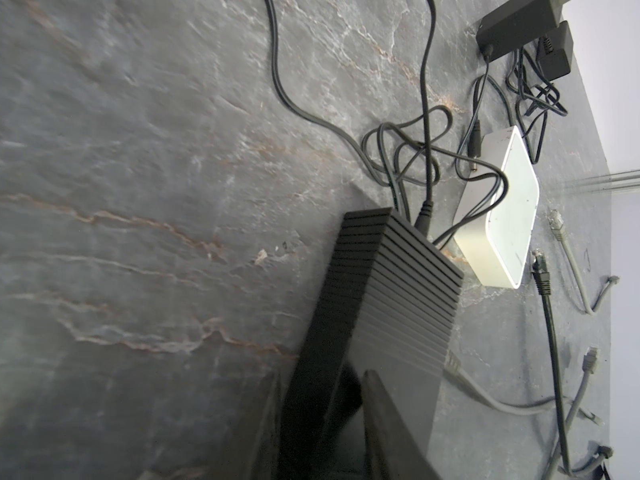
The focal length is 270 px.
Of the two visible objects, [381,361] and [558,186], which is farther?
[558,186]

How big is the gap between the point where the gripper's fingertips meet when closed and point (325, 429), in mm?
12

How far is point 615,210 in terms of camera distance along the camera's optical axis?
66.3 centimetres

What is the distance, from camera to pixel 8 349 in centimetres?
6.4

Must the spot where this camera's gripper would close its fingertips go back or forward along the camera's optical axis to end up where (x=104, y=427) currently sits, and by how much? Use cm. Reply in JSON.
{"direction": "back", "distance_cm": 2.0}

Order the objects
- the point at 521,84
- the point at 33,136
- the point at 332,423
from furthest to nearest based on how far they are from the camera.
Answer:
the point at 521,84 → the point at 332,423 → the point at 33,136

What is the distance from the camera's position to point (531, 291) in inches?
11.22

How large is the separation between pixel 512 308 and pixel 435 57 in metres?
0.21

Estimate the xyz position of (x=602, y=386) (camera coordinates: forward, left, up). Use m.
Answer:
(0.495, -0.502, -0.244)

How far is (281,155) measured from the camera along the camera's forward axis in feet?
0.36

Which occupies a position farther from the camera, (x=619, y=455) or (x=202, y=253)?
(x=619, y=455)

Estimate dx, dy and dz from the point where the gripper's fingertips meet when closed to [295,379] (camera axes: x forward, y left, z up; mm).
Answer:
(10, 6, -1)

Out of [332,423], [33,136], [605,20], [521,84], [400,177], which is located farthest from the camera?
[605,20]

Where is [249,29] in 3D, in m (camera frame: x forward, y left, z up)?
(0.104, 0.028, 0.077)

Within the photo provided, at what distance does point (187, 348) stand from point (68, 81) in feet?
0.26

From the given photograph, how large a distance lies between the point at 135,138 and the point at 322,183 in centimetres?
7.2

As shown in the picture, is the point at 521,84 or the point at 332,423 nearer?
the point at 332,423

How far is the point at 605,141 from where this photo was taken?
0.61m

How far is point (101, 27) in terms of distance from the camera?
7.6cm

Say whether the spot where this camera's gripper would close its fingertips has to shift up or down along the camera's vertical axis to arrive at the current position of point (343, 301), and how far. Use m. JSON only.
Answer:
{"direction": "up", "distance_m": 0.027}

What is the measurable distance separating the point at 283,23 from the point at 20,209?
0.11 meters

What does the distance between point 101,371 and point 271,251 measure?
61 millimetres

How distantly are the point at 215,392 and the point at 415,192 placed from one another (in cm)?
14.2

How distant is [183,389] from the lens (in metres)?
0.09

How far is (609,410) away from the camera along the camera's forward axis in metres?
0.52

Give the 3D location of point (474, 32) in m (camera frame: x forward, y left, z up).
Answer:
(0.226, -0.129, 0.162)

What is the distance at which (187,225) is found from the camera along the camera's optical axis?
8.9 cm
